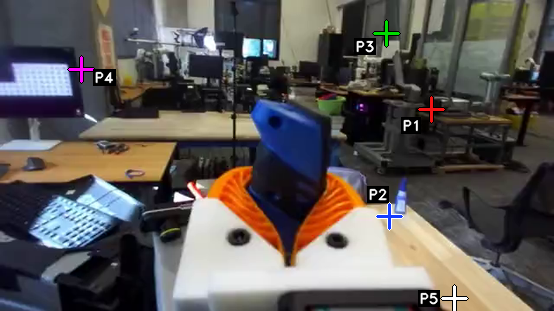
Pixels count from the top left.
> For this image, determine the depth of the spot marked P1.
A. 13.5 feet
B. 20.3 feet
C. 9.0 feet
A. 13.5 feet
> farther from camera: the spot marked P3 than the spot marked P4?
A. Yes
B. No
A. Yes
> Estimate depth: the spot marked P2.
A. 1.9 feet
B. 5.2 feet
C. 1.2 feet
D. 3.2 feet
D. 3.2 feet
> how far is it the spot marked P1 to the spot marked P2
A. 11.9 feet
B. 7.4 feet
A. 11.9 feet
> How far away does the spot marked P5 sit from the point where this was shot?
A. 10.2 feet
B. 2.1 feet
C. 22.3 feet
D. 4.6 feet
B. 2.1 feet
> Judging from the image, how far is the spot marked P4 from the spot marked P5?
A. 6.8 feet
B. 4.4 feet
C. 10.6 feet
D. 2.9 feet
C. 10.6 feet
